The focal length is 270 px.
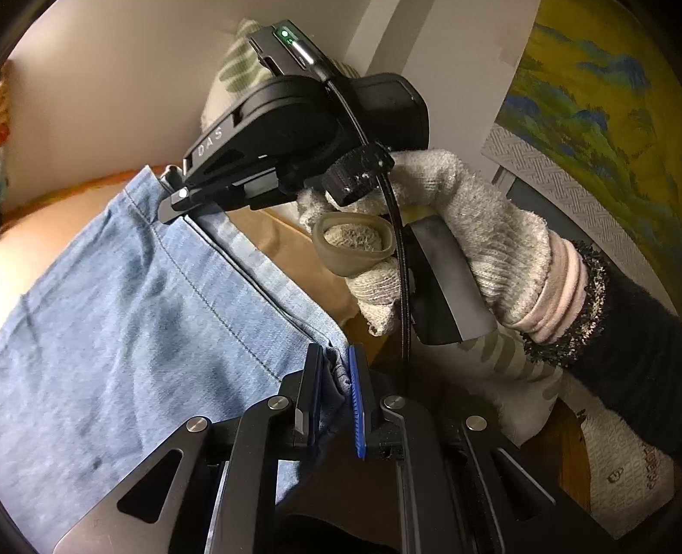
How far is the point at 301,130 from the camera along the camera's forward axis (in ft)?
0.329

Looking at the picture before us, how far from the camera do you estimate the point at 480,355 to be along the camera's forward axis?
37.2cm

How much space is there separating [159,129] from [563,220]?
148.8 cm

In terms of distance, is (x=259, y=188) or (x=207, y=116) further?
(x=207, y=116)

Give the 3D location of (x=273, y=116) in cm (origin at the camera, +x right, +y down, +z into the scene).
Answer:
(-2.5, -6.2, 8.7)

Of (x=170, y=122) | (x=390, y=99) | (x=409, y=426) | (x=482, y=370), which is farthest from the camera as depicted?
(x=170, y=122)

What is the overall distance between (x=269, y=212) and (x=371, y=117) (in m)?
0.351

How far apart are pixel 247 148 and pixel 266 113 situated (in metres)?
0.021

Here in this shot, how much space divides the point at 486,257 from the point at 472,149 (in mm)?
1189

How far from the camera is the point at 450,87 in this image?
937mm

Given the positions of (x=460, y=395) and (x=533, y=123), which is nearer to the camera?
(x=460, y=395)

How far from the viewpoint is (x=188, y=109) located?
0.479 m

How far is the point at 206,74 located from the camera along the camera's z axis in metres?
0.451

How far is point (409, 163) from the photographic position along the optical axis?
0.372ft

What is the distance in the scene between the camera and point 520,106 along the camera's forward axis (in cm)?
80.0

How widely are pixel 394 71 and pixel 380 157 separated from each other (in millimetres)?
1282

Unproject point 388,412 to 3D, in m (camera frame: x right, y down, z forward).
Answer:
(0.014, 0.041, 0.072)

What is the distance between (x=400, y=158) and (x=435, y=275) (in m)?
0.057

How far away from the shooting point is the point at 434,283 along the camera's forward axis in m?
0.122

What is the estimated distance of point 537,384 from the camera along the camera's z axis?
34.7 centimetres

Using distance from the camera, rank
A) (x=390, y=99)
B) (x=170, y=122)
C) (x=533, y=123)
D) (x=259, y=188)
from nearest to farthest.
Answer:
(x=390, y=99)
(x=259, y=188)
(x=170, y=122)
(x=533, y=123)

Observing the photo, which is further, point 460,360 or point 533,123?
point 533,123

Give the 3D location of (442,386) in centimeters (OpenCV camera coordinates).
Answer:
(19.3, 20.5, 45.2)
